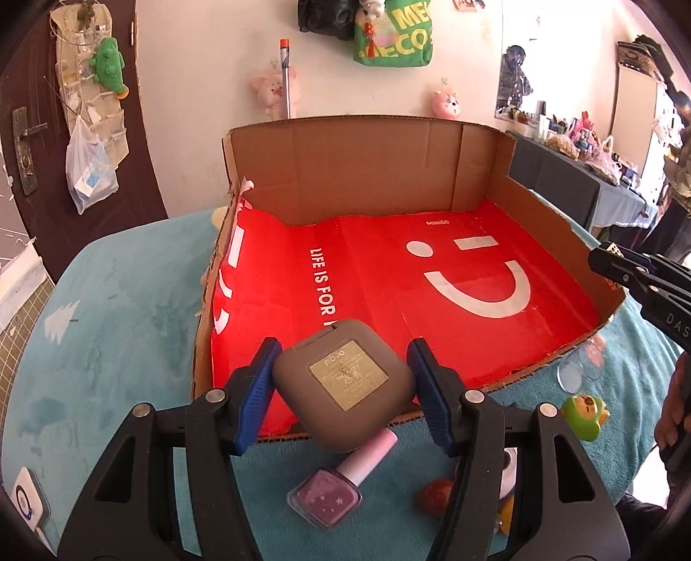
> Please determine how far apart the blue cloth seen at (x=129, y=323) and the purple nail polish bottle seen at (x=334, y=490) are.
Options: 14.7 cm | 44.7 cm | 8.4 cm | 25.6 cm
25.6 cm
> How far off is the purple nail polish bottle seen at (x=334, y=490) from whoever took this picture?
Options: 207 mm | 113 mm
113 mm
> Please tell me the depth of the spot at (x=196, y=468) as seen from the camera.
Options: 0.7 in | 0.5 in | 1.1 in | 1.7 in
1.7 in
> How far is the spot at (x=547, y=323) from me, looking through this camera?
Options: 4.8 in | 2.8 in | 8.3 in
8.3 in
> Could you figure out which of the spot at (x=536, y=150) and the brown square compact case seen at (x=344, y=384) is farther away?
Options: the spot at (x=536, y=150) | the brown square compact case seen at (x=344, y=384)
the spot at (x=536, y=150)
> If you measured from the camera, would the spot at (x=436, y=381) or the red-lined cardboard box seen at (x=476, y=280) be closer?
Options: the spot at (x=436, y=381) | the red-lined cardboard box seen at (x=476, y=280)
the spot at (x=436, y=381)
